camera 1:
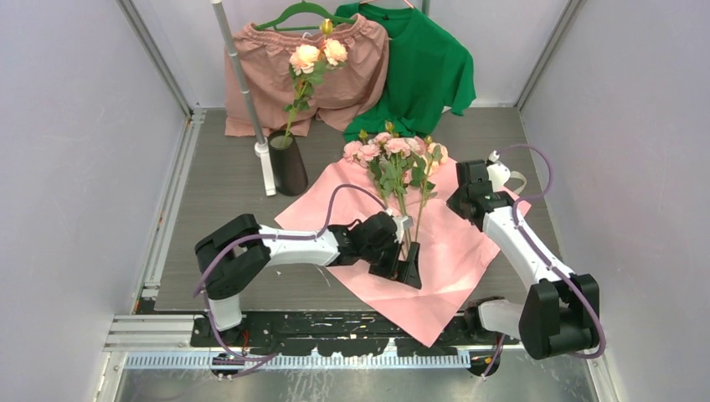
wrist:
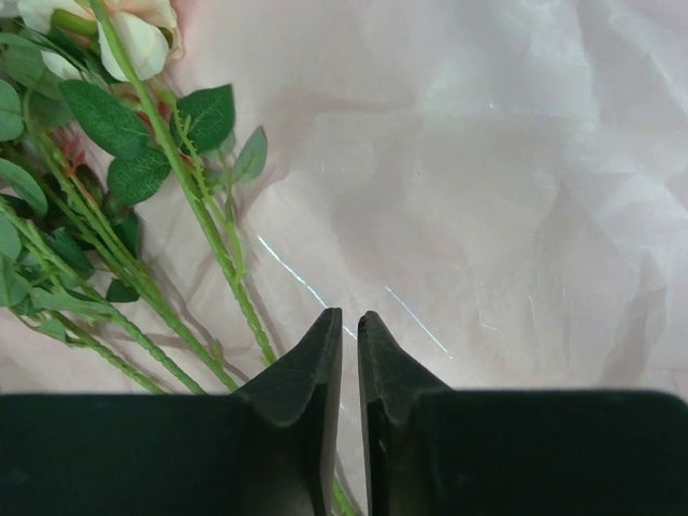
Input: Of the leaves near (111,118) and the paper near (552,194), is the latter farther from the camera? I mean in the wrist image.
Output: Nope
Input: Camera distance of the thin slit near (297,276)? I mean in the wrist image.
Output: Approx. 9.9 inches
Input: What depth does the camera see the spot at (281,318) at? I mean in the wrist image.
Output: Approx. 10.2 inches
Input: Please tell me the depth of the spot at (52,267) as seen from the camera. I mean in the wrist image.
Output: Approx. 9.8 inches
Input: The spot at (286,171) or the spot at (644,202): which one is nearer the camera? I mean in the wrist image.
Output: The spot at (644,202)
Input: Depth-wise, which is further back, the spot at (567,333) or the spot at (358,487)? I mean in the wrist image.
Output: The spot at (358,487)
